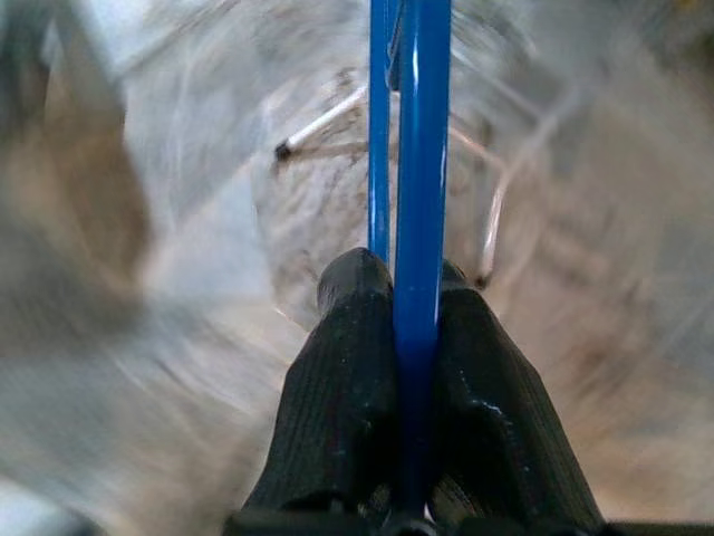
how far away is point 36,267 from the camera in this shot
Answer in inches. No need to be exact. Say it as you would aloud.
Twenty-nine inches.
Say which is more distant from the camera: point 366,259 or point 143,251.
Point 143,251.
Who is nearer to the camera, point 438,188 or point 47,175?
Point 438,188.
